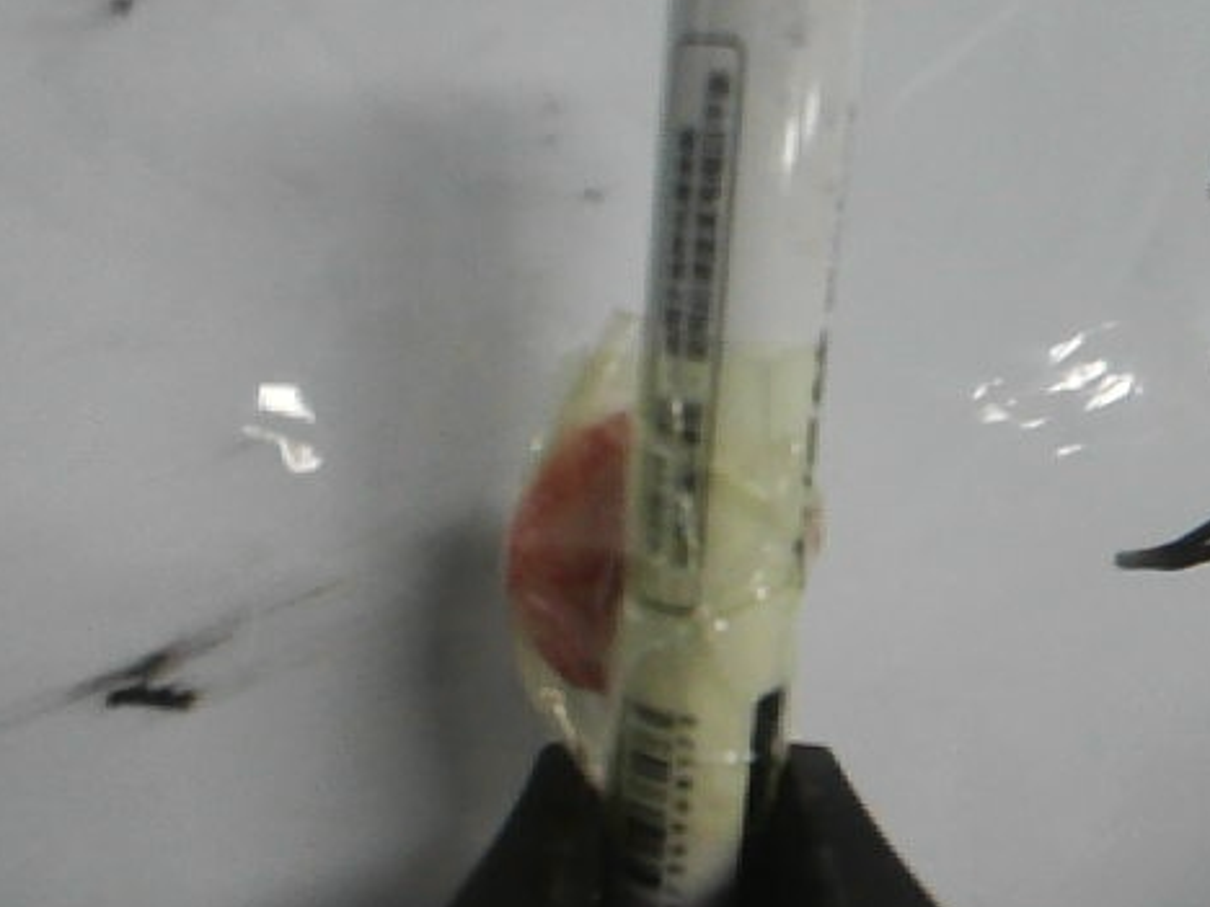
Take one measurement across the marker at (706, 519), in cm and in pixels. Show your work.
Actual span ≈ 1.3 cm
Opposite edges: (627, 513), (810, 529)
Apparent span = sqrt((810 - 627)^2 + (529 - 513)^2) = 184 px
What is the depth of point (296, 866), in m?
0.131
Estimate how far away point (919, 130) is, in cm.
15.0
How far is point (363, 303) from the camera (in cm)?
12.8
